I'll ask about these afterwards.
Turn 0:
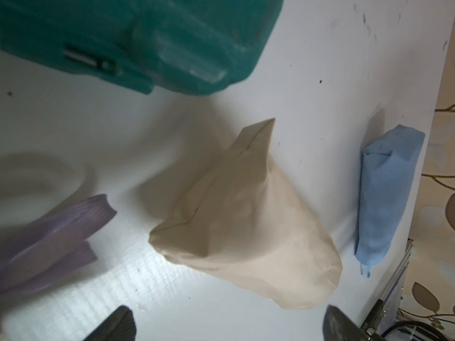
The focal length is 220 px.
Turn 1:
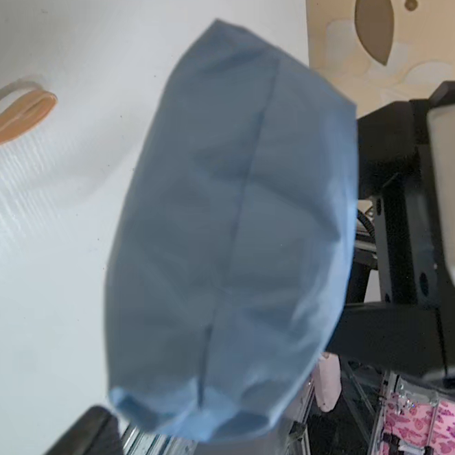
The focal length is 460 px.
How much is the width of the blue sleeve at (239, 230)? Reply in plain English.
Best guess: 5 centimeters.
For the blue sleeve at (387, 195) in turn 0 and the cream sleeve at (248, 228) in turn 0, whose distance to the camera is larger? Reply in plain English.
The blue sleeve is more distant.
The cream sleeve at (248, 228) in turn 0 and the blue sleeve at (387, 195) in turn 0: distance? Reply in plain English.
About 23 centimeters apart.
